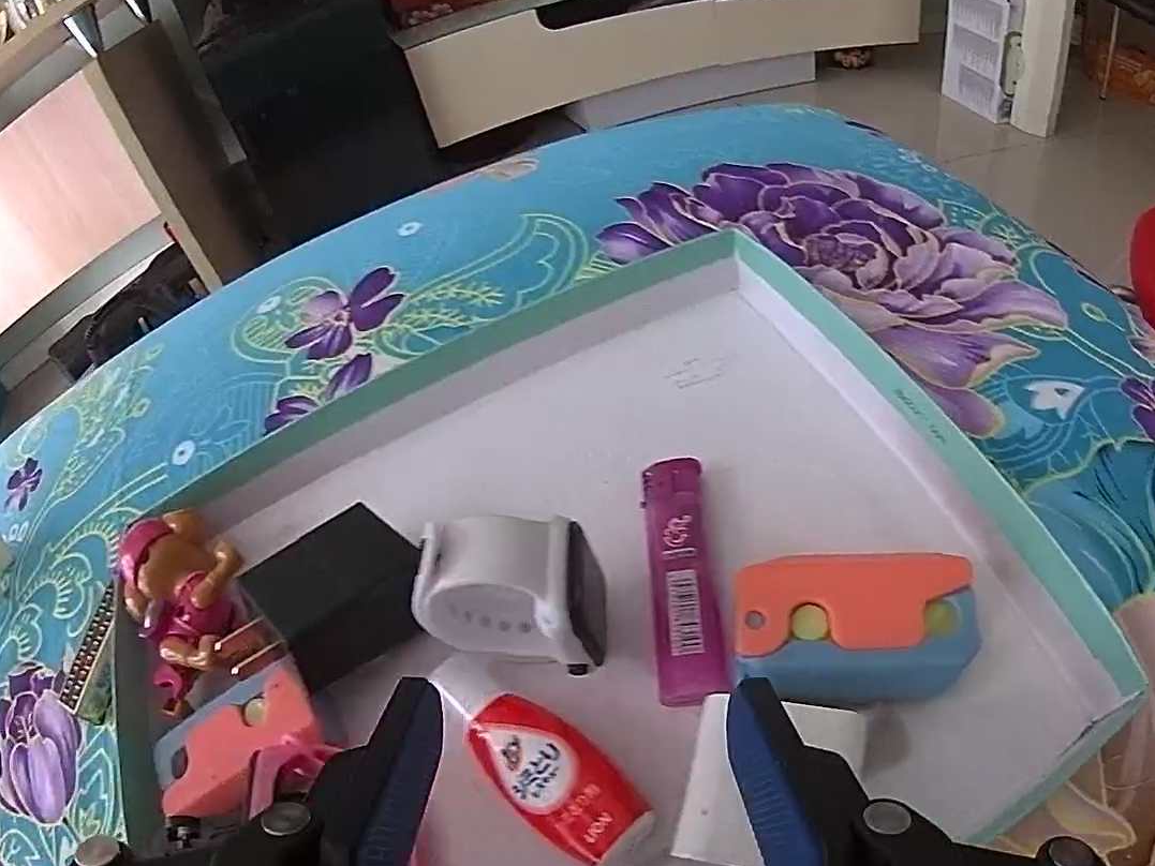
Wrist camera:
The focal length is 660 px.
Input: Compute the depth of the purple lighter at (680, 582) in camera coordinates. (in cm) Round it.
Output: Approx. 19 centimetres
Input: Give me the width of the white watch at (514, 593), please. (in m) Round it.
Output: Approx. 0.05 metres
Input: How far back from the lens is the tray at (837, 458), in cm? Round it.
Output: Approx. 21 centimetres
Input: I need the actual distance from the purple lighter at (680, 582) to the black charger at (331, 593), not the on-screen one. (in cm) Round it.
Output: Approx. 10 centimetres
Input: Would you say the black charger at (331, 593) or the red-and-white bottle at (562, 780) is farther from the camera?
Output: The black charger
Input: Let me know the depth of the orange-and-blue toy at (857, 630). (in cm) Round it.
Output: Approx. 16 centimetres
